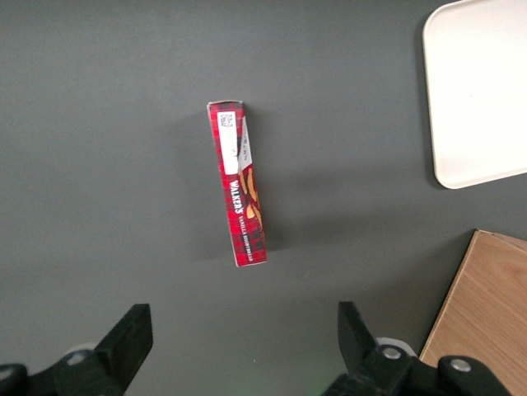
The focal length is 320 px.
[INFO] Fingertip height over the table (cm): 34.3
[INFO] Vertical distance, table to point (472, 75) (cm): 0.0
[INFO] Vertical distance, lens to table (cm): 48.6
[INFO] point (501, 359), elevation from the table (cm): 13.5
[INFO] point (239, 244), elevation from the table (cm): 9.3
